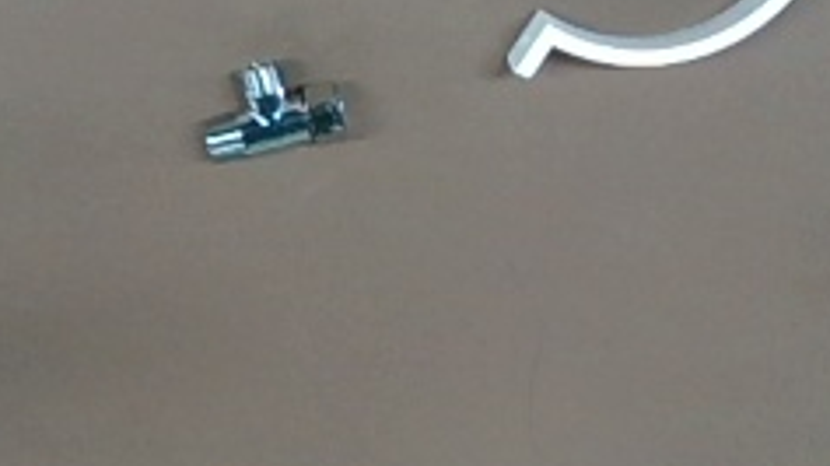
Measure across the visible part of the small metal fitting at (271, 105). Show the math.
True size ≈ 3.9 cm
Opposite edges: (261, 60), (281, 149)
Apparent size = sqrt((281 - 261)^2 + (149 - 60)^2) = 91 px
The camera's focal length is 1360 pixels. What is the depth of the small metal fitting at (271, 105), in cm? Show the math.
Depth = focal length * true size / apparent size = 1360 * 3.9 / 91 = 58.3 cm
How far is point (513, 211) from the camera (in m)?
0.590
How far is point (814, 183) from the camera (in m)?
0.587
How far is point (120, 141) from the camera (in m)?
0.585
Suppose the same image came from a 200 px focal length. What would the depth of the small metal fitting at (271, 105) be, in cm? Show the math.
Depth = focal length * true size / apparent size = 200 * 3.9 / 91 = 8.6 cm
